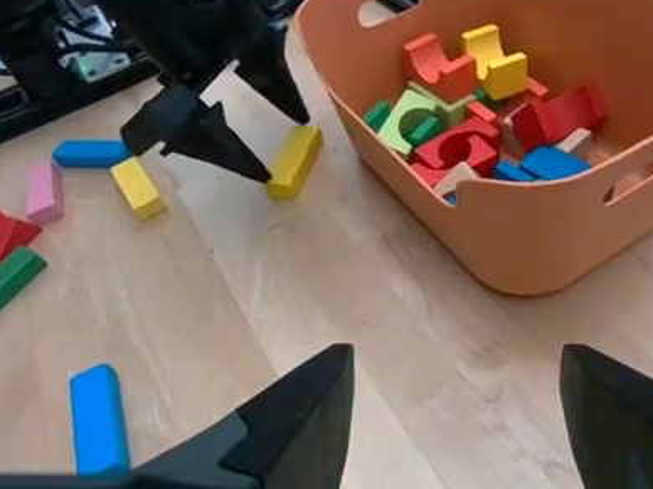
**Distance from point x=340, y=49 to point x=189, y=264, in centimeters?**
20 centimeters.

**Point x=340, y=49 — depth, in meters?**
0.43 meters.

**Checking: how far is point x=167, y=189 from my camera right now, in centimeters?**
51 centimeters.

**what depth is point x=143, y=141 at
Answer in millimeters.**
386 millimeters.

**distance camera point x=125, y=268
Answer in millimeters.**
452 millimeters.

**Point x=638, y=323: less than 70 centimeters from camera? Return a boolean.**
True

